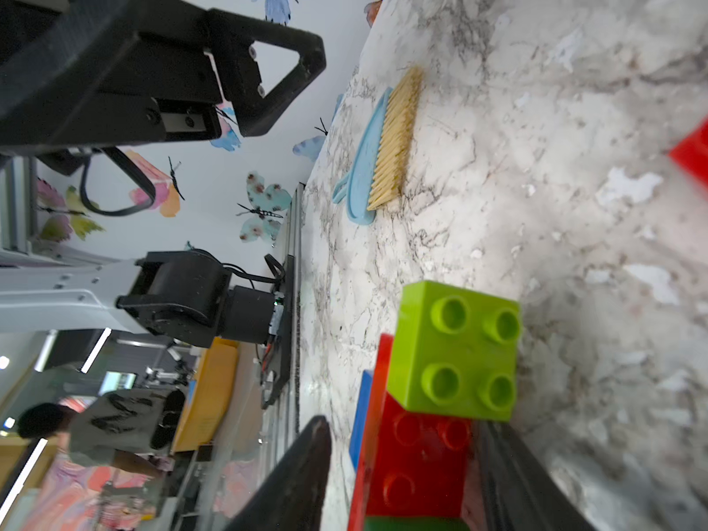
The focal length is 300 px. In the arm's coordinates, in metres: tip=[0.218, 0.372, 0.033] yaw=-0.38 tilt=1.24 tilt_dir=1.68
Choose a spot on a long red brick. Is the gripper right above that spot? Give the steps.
Long red brick: at (414, 460)
Going straight down, the gripper lands at: (400, 433)
Gap right in the picture ≈ 0.007 m
Gap up in the picture ≈ -0.007 m
Picture right, in the arm's axes = (cos(yaw), sin(yaw)) = (cos(-0.38), sin(-0.38)) = (0.929, -0.371)
Picture up, in the arm's axes = (-sin(yaw), cos(yaw)) = (0.371, 0.929)
Move = gap right · picture right + gap up · picture up = 0.007 · (0.929, -0.371) + (-0.007) · (0.371, 0.929) = (0.004, -0.009) m
New position = tip + move = (0.218, 0.372) + (0.004, -0.009) = (0.222, 0.363) m
Length of the move = √(0.004² + (-0.009)²) = 0.010 m
Lined up (within 0.02 m)? 0.010 < 0.02, so yes
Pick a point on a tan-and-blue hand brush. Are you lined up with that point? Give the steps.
Tan-and-blue hand brush: at (384, 147)
Going straight down, the gripper lands at: (400, 433)
Gap right in the picture ≈ -0.054 m
Gap up in the picture ≈ 0.192 m
Picture right, in the arm's axes = (cos(yaw), sin(yaw)) = (cos(-0.38), sin(-0.38)) = (0.929, -0.371)
Picture up, in the arm's axes = (-sin(yaw), cos(yaw)) = (0.371, 0.929)
Move = gap right · picture right + gap up · picture up = -0.054 · (0.929, -0.371) + 0.192 · (0.371, 0.929) = (0.021, 0.198) m
New position = tip + move = (0.218, 0.372) + (0.021, 0.198) = (0.239, 0.570) m
Length of the move = √(0.021² + 0.198²) = 0.199 m
Lined up (within 0.02 m)? 0.199 ≥ 0.02, so no
